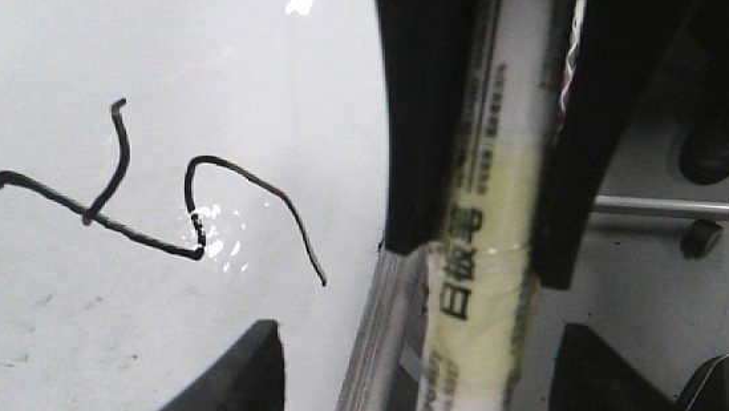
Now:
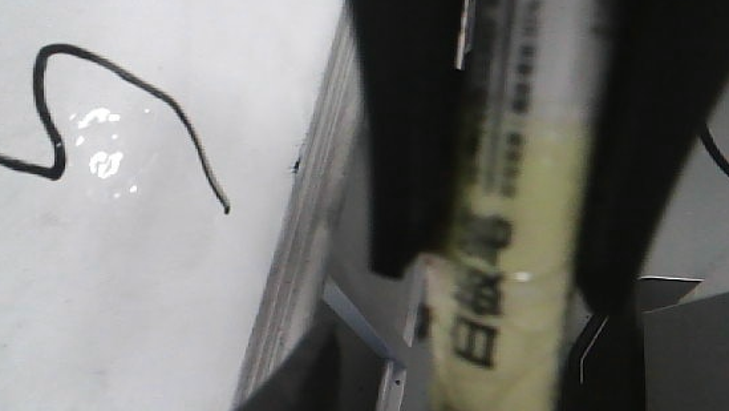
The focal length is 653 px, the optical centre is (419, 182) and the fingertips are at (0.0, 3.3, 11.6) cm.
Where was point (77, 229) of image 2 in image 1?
[212, 299]
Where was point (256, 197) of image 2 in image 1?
[348, 272]
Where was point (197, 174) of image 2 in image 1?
[301, 254]
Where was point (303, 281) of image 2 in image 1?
[384, 343]
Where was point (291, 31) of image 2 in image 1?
[377, 132]
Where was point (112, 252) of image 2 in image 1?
[237, 317]
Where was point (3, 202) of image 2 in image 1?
[160, 278]
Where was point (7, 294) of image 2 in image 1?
[159, 349]
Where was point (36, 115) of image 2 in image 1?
[186, 210]
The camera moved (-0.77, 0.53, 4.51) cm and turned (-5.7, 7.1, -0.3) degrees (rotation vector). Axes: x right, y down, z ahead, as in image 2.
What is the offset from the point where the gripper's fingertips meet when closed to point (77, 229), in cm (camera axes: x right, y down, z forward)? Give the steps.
In image 1: (212, 299)
Lens distortion: small
Without the rotation = (212, 299) rotated by (5.7, -7.1, 0.3) degrees = (122, 236)
Parallax in x = 122 - 77 = 45 px
Pixels from centre = 122 - 419 = -297 px
Depth = (focal length * move right - pixels from centre * move ahead) / parallax = (653 * (-0.77) - (-297) * 4.51) / 45 = (-502.81 - (-1339.47)) / 45 = 836.66 / 45 = 18.6 cm
Right of the camera = (x - centre x) * depth / focal length = (77 - 419) * 18.6 / 653 = -9.7 cm
Down from the camera = (y - centre y) * depth / focal length = (229 - 182) * 18.6 / 653 = 1.3 cm
Offset = (right, down, depth) - fingertips = (-9.7, 1.3, 18.6) - (0.0, 3.3, 11.6) = (-9.7, -2.0, 7.0) cm
Between the fingers? no
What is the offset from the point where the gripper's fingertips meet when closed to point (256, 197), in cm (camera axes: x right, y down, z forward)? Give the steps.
In image 1: (348, 272)
Lens distortion: small
Without the rotation = (348, 272) rotated by (5.7, -7.1, 0.3) degrees = (265, 207)
Parallax in y = 207 - 197 = 10 px
Pixels from centre = 207 - 182 = 25 px
Depth = (focal length * move down - pixels from centre * move ahead) / parallax = (653 * 0.53 - 25 * 4.51) / 10 = (346.09 - 112.75) / 10 = 233.34 / 10 = 23.3 cm
Right of the camera = (x - centre x) * depth / focal length = (256 - 419) * 23.3 / 653 = -5.8 cm
Down from the camera = (y - centre y) * depth / focal length = (197 - 182) * 23.3 / 653 = 0.5 cm
Offset = (right, down, depth) - fingertips = (-5.8, 0.5, 23.3) - (0.0, 3.3, 11.6) = (-5.8, -2.8, 11.7) cm
Between the fingers? no
